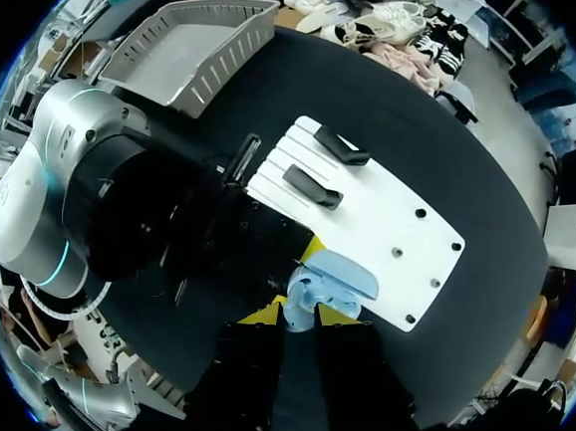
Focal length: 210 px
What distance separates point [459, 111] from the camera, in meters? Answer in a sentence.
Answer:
Measured from the camera, point [459, 111] is 0.728 m away.
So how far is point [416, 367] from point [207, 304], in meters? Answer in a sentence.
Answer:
The real-world distance between point [416, 367] and point [207, 304] is approximately 0.348 m.
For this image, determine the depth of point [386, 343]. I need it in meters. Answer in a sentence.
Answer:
Point [386, 343] is at a depth of 0.237 m.
